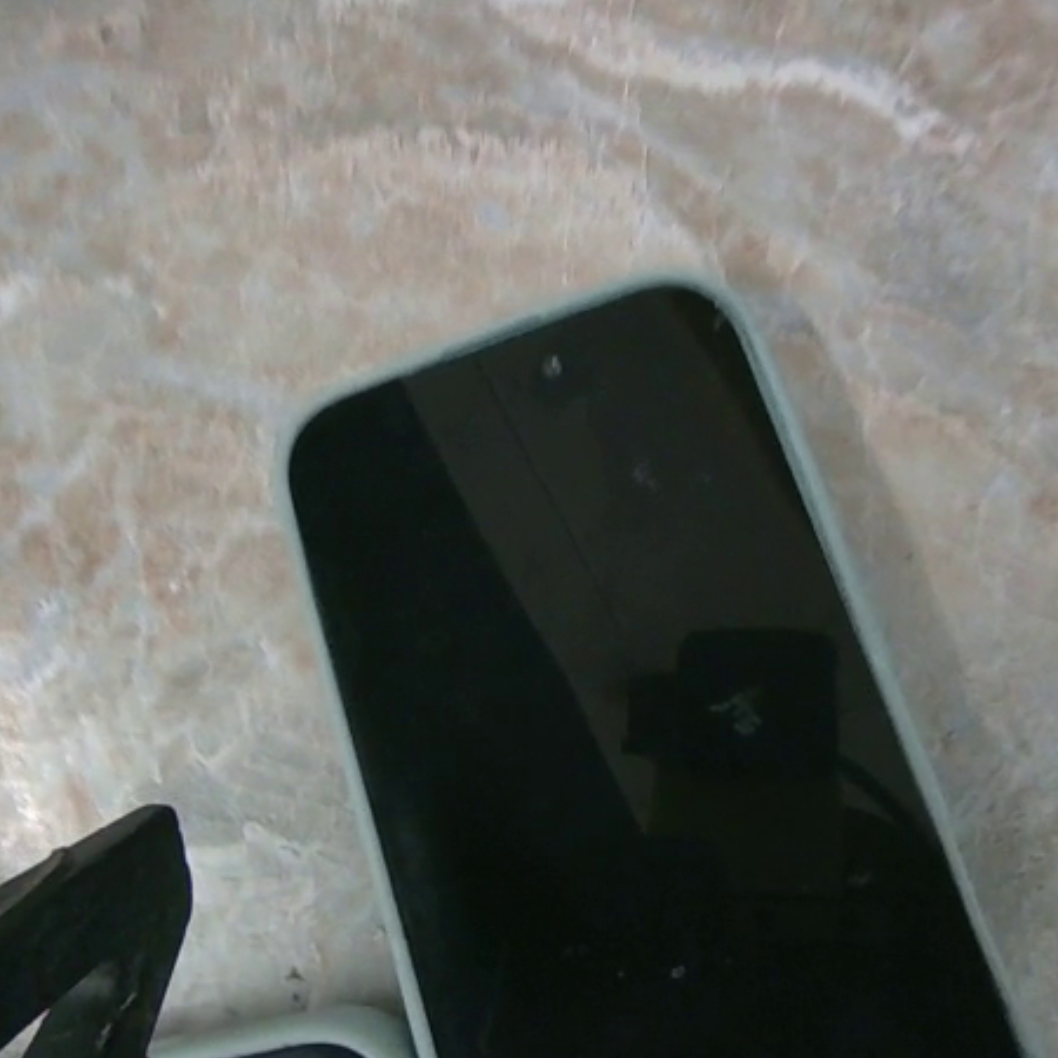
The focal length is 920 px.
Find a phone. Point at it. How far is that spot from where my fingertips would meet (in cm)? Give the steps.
Where the fingertips would meet: at (635, 854), depth ≈ 9.5 cm
Phone: at (661, 852), depth ≈ 12.0 cm
Forward = object depth - fingertip depth = 12.0 - 9.5 = 2.5 cm
Right of the fingertips ≈ 0.4 cm
Down from the fingertips ≈ 0.9 cm
Distance = √(forward² + right² + down²) = √(2.5² + 0.4² + 0.9²) = 2.7 cm
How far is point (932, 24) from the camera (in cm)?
15.5
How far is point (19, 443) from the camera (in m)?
0.155
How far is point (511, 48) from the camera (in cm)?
16.2
